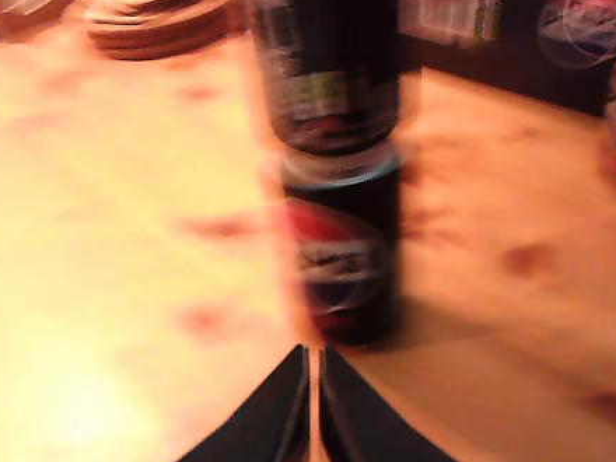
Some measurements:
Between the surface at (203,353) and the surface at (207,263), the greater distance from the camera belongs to the surface at (207,263).
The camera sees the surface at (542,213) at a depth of 39 cm.
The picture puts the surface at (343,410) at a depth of 10 cm.
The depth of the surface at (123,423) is 31 cm.
